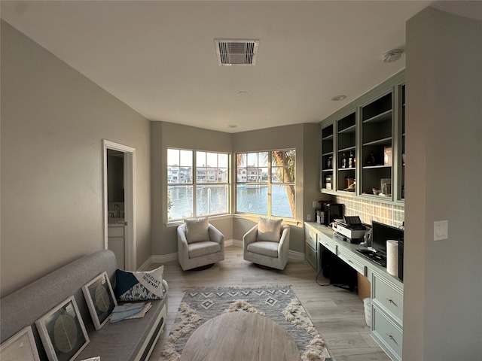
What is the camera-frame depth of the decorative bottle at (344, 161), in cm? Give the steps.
Opposite edges: (343, 153), (343, 168)
Physical size parallel to the image plane ≈ 24.5 cm
Apparent size = 168 − 153 = 15 px
Focal length ≈ 210 px
Distance from the camera = focal length × physical size / apparent size = 210 × 24.5 / 15 = 343.0 cm
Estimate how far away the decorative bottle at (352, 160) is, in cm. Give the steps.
Opposite edges: (351, 150), (351, 168)
Physical size parallel to the image plane ≈ 26.1 cm
Apparent size = 168 − 150 = 18 px
Distance from the camera = focal length × physical size / apparent size = 210 × 26.1 / 18 = 304.5 cm
